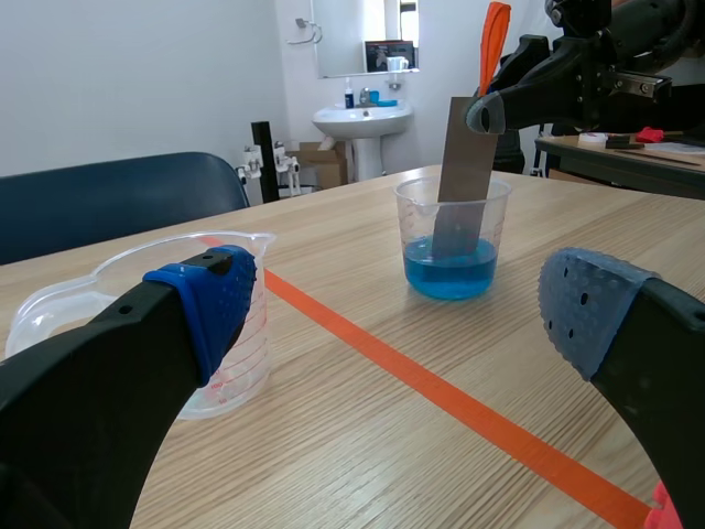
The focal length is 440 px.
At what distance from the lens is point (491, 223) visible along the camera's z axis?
1.095ft

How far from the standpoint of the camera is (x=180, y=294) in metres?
0.092

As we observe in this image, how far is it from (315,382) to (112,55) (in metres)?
2.336

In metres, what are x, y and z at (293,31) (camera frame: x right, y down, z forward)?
(-0.359, -1.382, 2.465)

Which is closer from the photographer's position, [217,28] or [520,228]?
[520,228]

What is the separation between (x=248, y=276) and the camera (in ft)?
0.392

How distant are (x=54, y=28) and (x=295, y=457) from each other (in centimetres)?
238.1

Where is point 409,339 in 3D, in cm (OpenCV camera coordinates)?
(3.8, 4.8, 31.0)

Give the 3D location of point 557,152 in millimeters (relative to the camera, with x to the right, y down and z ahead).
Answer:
(469, -278, 1001)

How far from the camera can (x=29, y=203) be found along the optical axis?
62.8 cm

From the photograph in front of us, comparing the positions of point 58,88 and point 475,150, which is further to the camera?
point 58,88

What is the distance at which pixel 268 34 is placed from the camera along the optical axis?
7.871ft

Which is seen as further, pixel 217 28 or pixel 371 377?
pixel 217 28

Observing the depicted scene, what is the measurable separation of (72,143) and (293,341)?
2240 millimetres

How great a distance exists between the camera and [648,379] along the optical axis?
82 mm

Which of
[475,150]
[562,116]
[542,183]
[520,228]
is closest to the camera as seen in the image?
[562,116]

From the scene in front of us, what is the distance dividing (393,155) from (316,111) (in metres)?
0.555

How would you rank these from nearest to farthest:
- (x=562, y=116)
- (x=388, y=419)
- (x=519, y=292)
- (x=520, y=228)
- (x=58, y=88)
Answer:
(x=388, y=419), (x=562, y=116), (x=519, y=292), (x=520, y=228), (x=58, y=88)

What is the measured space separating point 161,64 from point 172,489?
7.910ft

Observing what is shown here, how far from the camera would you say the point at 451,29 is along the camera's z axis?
2.378m

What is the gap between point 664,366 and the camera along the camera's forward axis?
78mm

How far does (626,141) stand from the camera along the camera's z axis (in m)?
0.900

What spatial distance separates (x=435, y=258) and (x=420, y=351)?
8.3 centimetres
